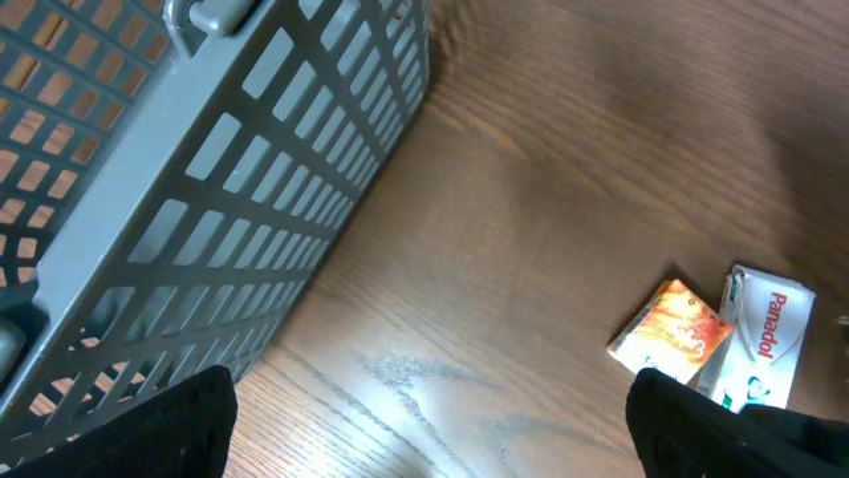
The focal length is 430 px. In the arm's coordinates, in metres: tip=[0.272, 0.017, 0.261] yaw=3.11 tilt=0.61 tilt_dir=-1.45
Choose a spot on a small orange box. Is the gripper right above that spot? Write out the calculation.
Small orange box: pixel (670, 339)
Going straight down, the gripper lands at: (459, 327)
Offset right in the picture ≈ 0.154 m
Offset up in the picture ≈ -0.005 m
Picture right, in the arm's axes = (cos(yaw), sin(yaw)) = (cos(3.11), sin(3.11)) = (-1.000, 0.032)
Picture up, in the arm's axes = (-sin(yaw), cos(yaw)) = (-0.032, -1.000)
Move = offset right × picture right + offset up × picture up = 0.154 × (-1.000, 0.032) + (-0.005) × (-0.032, -1.000) = (-0.154, 0.010) m
New position = tip + move = (0.272, 0.017) + (-0.154, 0.010) = (0.118, 0.027) m
Length of the move = √((-0.154)² + 0.010²) = 0.154 m
Lined up (within 0.02 m)? 0.154 ≥ 0.02, so no
